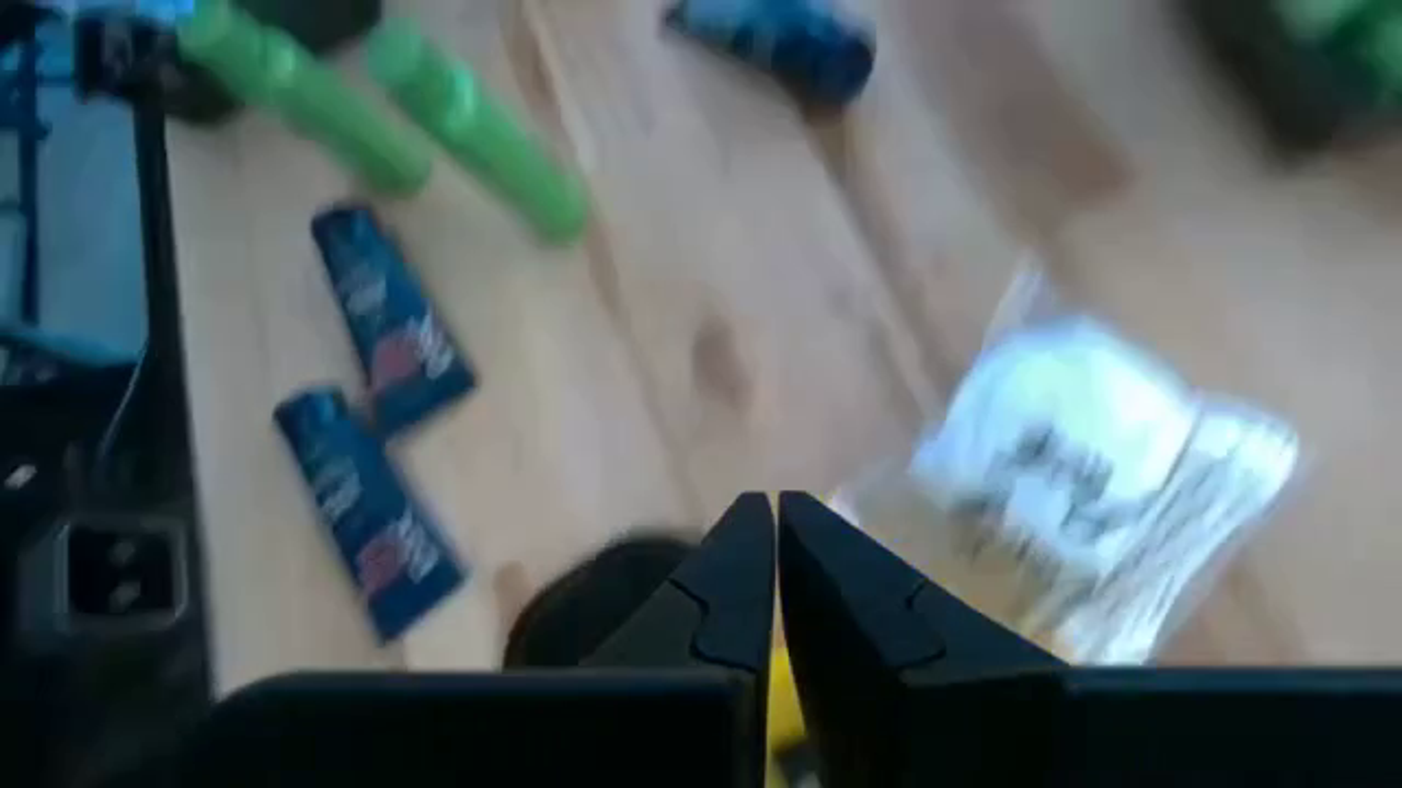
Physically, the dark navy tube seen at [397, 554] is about 10.0 centimetres in length.
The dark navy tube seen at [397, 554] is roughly 3.2 centimetres across.
